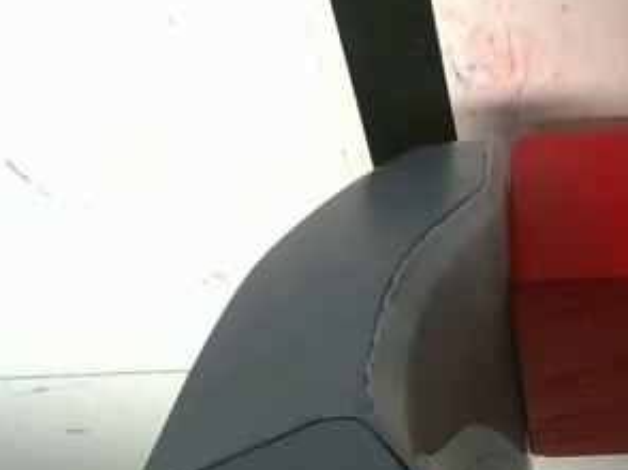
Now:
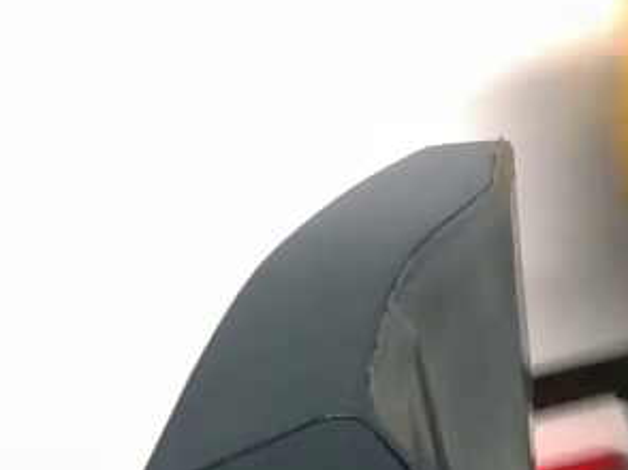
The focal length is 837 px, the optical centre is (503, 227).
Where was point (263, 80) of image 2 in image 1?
out of view
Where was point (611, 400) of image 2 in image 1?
out of view
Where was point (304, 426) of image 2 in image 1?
on the gripper
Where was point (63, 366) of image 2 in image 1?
out of view
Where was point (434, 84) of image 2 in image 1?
out of view
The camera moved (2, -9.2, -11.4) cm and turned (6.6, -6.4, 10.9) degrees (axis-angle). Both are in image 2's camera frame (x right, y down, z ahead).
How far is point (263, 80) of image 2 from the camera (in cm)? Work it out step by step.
Match in image 1: out of view, so can't triangulate
Depth by eye: about 20.7 cm
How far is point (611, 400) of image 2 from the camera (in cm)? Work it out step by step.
Match in image 1: out of view, so can't triangulate
Depth by eye: about 25.3 cm
